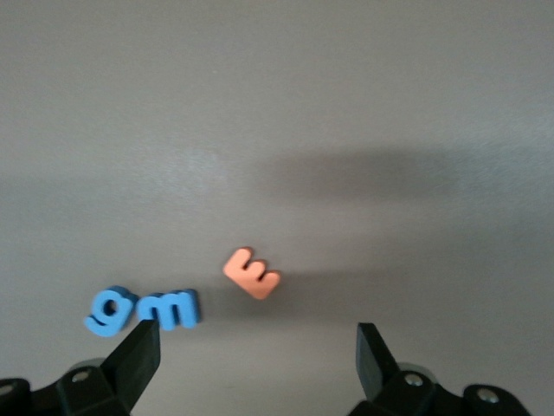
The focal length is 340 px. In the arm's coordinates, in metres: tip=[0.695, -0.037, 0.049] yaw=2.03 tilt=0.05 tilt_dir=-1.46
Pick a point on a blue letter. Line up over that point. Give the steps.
Blue letter: pixel (114, 302)
Going straight down, the gripper lands at: (267, 302)
Error right in the picture ≈ -0.102 m
Error up in the picture ≈ -0.001 m
Picture right, in the arm's axes = (cos(yaw), sin(yaw)) = (cos(2.03), sin(2.03)) = (-0.443, 0.896)
Picture up, in the arm's axes = (-sin(yaw), cos(yaw)) = (-0.896, -0.443)
Move = error right × picture right + error up × picture up = -0.102 × (-0.443, 0.896) + (-0.001) × (-0.896, -0.443) = (0.046, -0.091) m
New position = tip + move = (0.695, -0.037) + (0.046, -0.091) = (0.741, -0.128) m
Length of the move = √(0.046² + (-0.091)²) = 0.102 m
Lined up before moving (within 0.02 m)? 0.102 ≥ 0.02, so no
